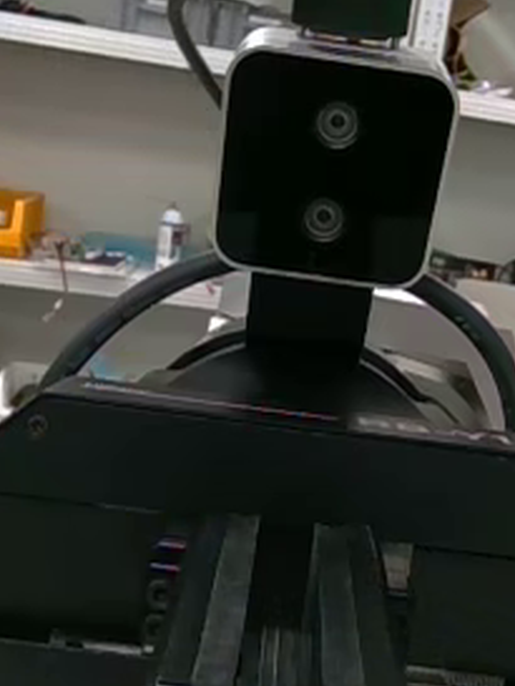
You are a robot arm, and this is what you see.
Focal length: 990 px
> At what distance from the camera does the point at column 162, row 209 appear?
(a) 3073mm
(b) 6510mm
a
> The point at column 101, row 471 nearer to the lens than the point at column 187, row 147?
(a) No
(b) Yes
b
> Seen from the camera, which is farther off, the point at column 332, row 345 or the point at column 498, row 559?
(a) the point at column 498, row 559
(b) the point at column 332, row 345
b
